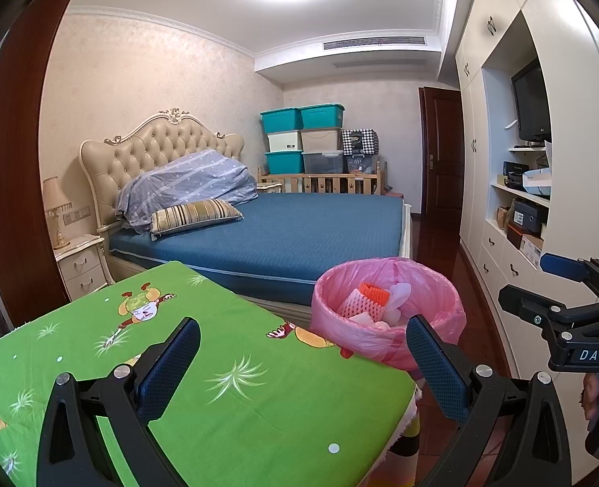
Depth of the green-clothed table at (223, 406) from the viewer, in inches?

Close to 8.1 inches.

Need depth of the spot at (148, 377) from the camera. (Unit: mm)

Approximately 63 millimetres.

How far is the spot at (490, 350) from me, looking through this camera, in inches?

Roughly 38.0 inches from the viewpoint.

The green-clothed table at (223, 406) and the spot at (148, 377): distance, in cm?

18.9 centimetres or so.

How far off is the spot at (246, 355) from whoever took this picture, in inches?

Estimated at 11.0 inches.

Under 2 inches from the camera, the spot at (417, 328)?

No.

